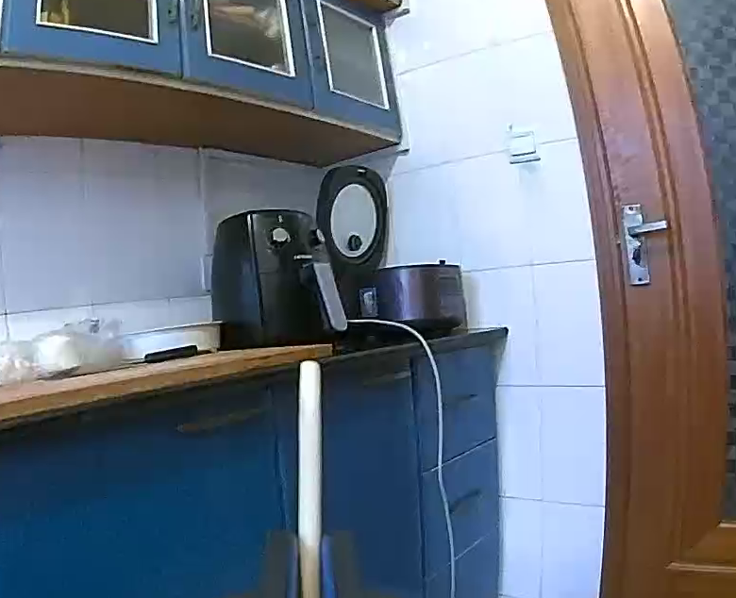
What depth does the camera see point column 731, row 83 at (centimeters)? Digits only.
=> 106.2
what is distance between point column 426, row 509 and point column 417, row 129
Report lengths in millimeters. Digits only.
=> 1004
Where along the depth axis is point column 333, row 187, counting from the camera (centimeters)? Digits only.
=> 143.4
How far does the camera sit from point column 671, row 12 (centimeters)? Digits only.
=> 112.2
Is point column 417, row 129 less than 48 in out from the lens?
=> no
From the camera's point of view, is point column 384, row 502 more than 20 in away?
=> yes
